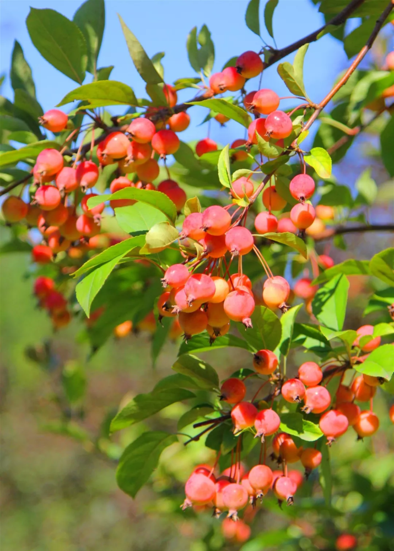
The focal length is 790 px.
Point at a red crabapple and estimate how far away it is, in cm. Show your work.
Location: (239, 306)
Opposite edges: (234, 291), (247, 327)
Span in pixels = √((247 − 234)² + (327 − 291)²) = 38 px
True span ≈ 1.9 cm
Depth = focal length × true span ÷ span in pixels = 790 × 1.9 ÷ 38 = 39.5 cm
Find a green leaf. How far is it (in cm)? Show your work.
Location: (141, 197)
Opposite edges: (88, 199), (176, 207)
Span in pixels = √((176 − 88)² + (207 − 199)²) = 88 px
True span ≈ 4.7 cm
Depth = focal length × true span ÷ span in pixels = 790 × 4.7 ÷ 88 = 42.2 cm
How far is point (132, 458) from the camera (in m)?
0.495
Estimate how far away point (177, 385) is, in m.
0.480
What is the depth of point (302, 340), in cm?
48.1
